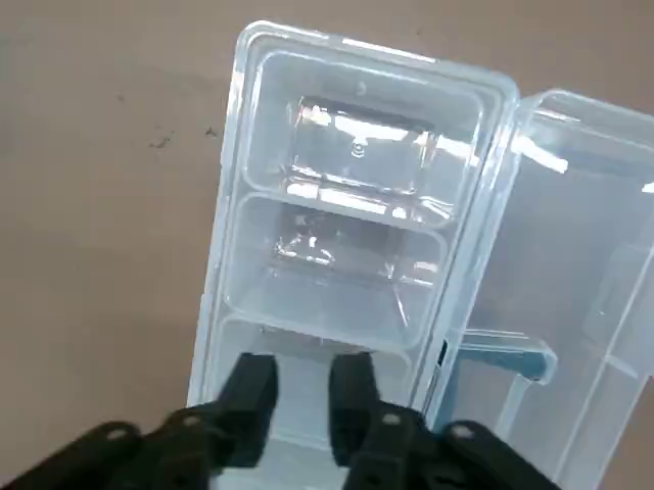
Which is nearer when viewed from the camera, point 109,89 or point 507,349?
point 507,349

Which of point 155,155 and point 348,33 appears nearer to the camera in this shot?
point 348,33

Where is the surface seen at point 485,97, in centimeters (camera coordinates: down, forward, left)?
(-5.8, 14.9, -5.9)

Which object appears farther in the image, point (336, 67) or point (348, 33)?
point (348, 33)

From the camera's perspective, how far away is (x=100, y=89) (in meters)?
0.250

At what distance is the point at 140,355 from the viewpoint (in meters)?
0.288

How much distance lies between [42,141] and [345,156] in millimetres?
201

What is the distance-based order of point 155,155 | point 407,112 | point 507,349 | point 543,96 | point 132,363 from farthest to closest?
point 132,363 > point 155,155 > point 407,112 > point 507,349 > point 543,96

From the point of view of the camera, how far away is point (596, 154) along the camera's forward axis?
237 millimetres

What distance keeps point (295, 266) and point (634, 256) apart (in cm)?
19.6

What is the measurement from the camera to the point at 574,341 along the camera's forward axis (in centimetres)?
24.9

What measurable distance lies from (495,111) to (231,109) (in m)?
0.101

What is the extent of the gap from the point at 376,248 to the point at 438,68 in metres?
0.130

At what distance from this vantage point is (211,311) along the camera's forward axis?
0.568 feet

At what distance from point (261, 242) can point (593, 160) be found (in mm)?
205

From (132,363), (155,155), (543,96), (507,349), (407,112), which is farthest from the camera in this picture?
(132,363)

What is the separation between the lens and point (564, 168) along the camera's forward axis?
0.240 metres

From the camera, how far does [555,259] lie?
0.252 meters

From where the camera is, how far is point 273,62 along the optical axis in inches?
6.16

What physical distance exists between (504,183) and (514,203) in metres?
0.105

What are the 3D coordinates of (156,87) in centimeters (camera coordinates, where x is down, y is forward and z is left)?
(-10.2, 24.8, 10.9)

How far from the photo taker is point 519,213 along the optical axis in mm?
248

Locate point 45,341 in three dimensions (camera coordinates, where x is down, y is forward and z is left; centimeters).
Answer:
(6.8, 29.0, 21.1)
